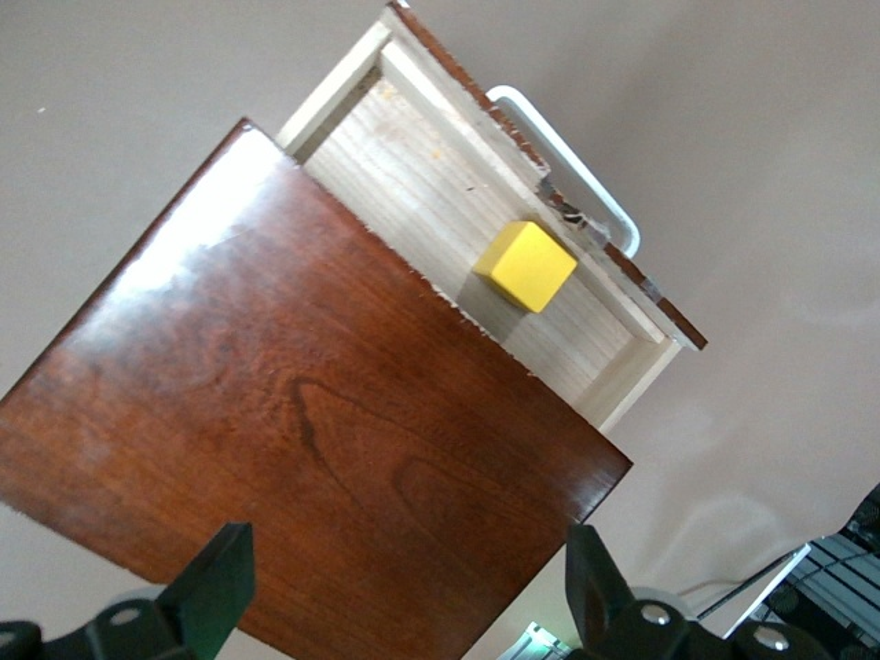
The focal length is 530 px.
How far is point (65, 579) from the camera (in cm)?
52.8
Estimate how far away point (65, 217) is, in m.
0.460
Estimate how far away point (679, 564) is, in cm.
69.0
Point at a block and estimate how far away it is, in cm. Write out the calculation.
Location: (524, 261)
Opposite edges: (495, 240), (558, 290)
Span in pixels = √((558 - 495)² + (290 - 240)²) = 80 px
Actual span ≈ 6.0 cm
Distance from the camera = focal length × actual span / span in pixels = 530 × 6.0 / 80 = 39.8 cm
